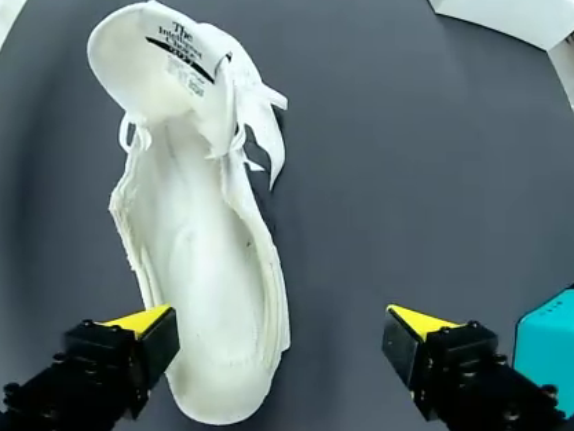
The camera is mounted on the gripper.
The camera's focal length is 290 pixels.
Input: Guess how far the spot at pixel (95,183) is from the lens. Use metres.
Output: 0.227 metres.
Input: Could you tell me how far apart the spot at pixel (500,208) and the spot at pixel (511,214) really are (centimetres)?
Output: 2.1 centimetres.
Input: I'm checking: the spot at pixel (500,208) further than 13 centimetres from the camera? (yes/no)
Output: Yes.
